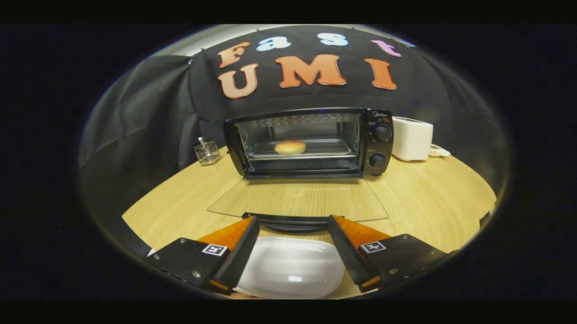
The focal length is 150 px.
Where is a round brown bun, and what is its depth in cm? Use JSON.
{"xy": [289, 146], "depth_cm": 38.0}
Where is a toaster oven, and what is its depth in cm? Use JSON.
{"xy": [339, 155], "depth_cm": 32.4}
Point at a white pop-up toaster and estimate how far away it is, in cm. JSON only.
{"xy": [413, 131], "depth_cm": 34.3}
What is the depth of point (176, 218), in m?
0.256
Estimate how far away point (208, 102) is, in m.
0.942
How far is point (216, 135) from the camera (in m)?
1.125
